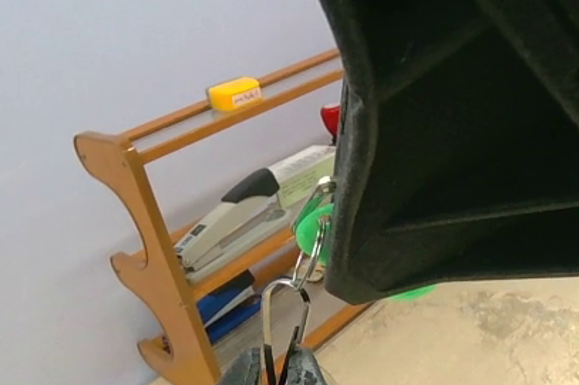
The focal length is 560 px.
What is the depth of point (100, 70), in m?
0.596
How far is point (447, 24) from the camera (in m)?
0.064
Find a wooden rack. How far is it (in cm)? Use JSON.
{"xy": [181, 355], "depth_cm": 57.9}
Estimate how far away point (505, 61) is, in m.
0.076
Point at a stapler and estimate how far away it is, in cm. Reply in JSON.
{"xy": [251, 213], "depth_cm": 57.8}
